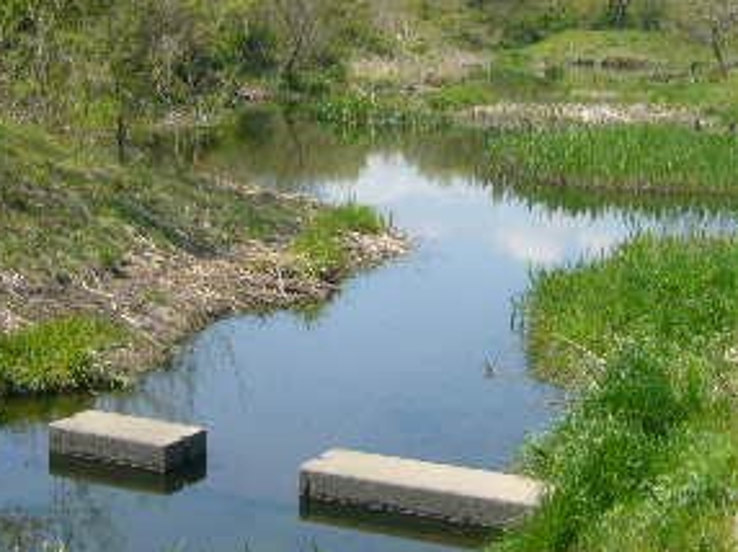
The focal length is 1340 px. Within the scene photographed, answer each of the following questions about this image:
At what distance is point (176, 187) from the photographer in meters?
22.2

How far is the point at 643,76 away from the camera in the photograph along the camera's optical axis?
5632 centimetres

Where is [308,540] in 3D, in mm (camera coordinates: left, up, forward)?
(440, -1941, 9937)

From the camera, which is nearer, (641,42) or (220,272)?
(220,272)

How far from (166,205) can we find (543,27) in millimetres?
59244

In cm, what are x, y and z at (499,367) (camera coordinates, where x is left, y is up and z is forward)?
(-148, -104, 1512)

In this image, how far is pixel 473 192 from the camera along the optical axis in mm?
29198

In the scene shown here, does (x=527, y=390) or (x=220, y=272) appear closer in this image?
(x=527, y=390)

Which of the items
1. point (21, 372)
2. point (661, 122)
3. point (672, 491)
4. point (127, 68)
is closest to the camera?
point (672, 491)

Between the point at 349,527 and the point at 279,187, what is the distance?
18272mm

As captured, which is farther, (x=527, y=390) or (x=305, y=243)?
(x=305, y=243)

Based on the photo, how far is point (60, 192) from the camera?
1814 cm

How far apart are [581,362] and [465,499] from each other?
449 cm

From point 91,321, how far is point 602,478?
7593 mm

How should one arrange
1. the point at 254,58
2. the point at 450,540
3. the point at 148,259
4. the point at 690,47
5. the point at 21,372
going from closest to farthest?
the point at 450,540
the point at 21,372
the point at 148,259
the point at 254,58
the point at 690,47

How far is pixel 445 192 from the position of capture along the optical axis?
2920 centimetres

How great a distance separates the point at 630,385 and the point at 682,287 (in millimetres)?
4754

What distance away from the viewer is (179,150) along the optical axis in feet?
104

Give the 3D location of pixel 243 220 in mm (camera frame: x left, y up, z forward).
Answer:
(1983, 890, 21387)

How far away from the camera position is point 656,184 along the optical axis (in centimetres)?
2786

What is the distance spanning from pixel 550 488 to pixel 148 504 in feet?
10.6

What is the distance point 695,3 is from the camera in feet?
141

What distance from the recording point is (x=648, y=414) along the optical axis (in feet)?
33.7
